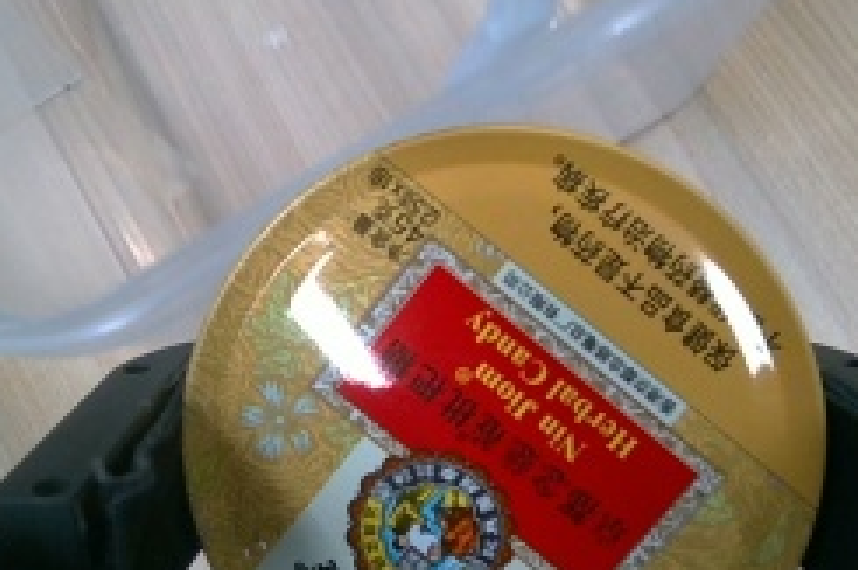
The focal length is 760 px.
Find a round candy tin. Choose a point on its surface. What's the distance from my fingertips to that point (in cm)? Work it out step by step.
Where the fingertips would meet: at (479, 373), depth ≈ 11.2 cm
Round candy tin: at (506, 417), depth ≈ 7.4 cm
Forward = object depth - fingertip depth = 7.4 - 11.2 = -3.8 cm
Right of the fingertips ≈ 0.0 cm
Down from the fingertips ≈ 0.2 cm
Distance = sqrt(forward^2 + right^2 + down^2) = sqrt((-3.8)^2 + 0.0^2 + 0.2^2) = 3.8 cm
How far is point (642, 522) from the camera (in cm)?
7.5
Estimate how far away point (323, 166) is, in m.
0.20
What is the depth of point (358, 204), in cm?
7.3
